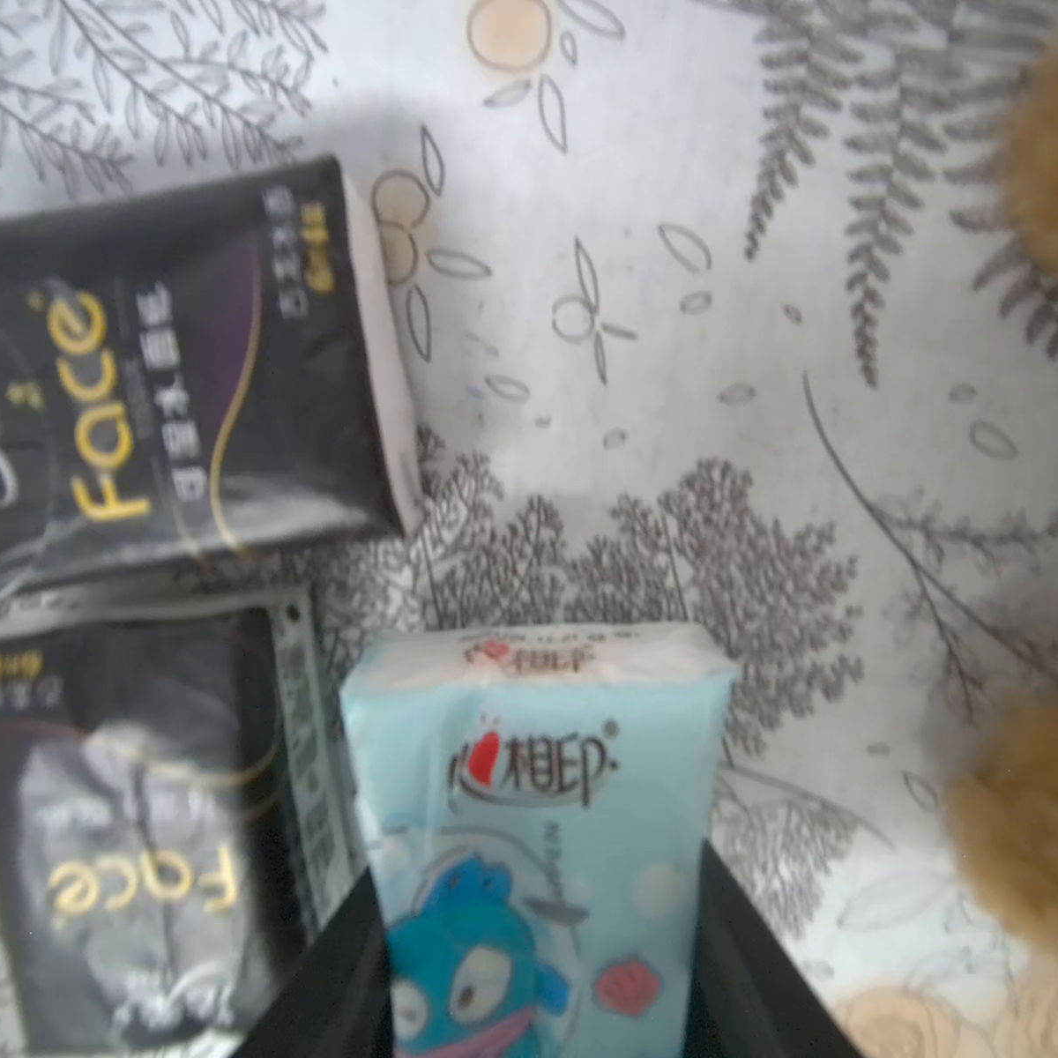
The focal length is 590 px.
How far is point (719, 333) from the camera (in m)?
0.097
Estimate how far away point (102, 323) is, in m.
0.074
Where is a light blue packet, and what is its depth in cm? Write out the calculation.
Position in the image: (532, 743)
Endpoints: (364, 841), (702, 841)
Size in the image = 702 - 364 = 338 px
True size: about 4.4 cm
Distance = focal length * true size / size in the image = 590 * 4.4 / 338 = 7.7 cm
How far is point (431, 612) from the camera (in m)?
0.103
